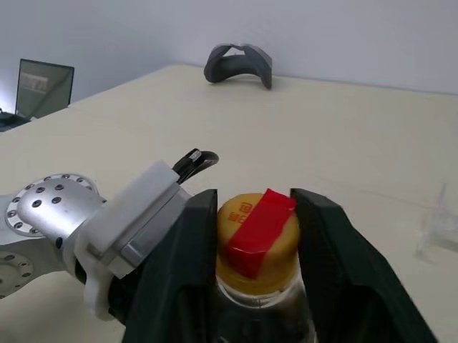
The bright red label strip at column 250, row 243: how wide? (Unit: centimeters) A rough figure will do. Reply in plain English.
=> The width across the bright red label strip at column 250, row 243 works out to 1 centimeter.
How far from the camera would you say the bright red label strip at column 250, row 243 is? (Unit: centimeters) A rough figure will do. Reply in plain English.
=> The range from the camera to the bright red label strip at column 250, row 243 is 8 centimeters.
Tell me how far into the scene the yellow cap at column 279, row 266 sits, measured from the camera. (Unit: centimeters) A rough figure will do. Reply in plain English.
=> The yellow cap at column 279, row 266 has a depth from the camera of 8 centimeters.
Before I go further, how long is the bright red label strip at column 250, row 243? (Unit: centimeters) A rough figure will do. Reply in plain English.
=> The object referred to as the bright red label strip at column 250, row 243 is roughly 3 centimeters long.
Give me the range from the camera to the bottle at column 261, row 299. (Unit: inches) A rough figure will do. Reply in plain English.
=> The bottle at column 261, row 299 sits 4 inches from the camera.
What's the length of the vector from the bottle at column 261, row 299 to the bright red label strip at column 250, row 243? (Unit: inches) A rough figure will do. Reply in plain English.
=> Going straight from the bottle at column 261, row 299 to the bright red label strip at column 250, row 243 covers 1 inch.
